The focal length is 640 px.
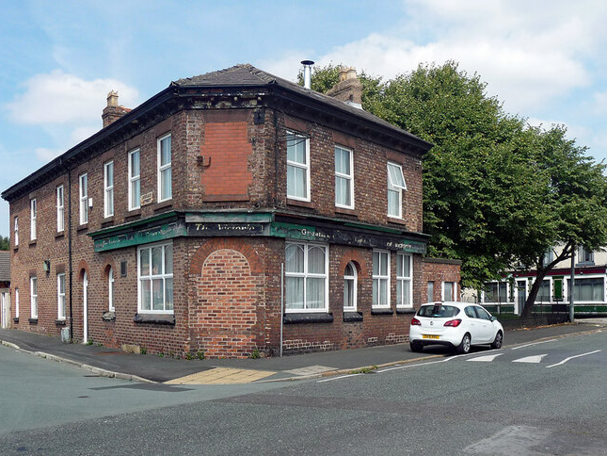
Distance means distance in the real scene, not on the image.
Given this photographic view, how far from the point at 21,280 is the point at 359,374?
2187 centimetres

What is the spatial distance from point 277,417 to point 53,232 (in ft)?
67.0

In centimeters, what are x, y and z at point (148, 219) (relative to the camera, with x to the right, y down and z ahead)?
(-438, -25, 1817)

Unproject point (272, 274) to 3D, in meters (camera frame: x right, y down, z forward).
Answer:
(-0.82, 1.24, 17.04)

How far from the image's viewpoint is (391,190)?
22350 mm

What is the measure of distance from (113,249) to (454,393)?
13.4m

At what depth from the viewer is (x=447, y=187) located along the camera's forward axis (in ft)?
88.4

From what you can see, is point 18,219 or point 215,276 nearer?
point 215,276

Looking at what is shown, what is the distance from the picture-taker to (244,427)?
828cm

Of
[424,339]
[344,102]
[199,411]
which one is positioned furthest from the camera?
[344,102]

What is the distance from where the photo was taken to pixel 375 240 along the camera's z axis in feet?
68.0

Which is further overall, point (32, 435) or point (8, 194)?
point (8, 194)

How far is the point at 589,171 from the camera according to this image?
35.2 m

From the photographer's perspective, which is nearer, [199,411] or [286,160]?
[199,411]

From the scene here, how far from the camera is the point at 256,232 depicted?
55.4 ft

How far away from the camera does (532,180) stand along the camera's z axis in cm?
2851

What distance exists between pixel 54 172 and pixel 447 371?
19.1 m

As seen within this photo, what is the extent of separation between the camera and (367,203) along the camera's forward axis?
20.9m

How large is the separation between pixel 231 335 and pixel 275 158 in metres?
4.88

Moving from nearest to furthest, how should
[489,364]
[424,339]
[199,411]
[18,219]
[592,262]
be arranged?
1. [199,411]
2. [489,364]
3. [424,339]
4. [18,219]
5. [592,262]

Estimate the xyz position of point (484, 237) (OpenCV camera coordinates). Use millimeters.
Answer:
(7713, 421, 27107)

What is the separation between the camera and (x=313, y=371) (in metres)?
14.5

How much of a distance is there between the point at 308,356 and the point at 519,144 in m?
17.9
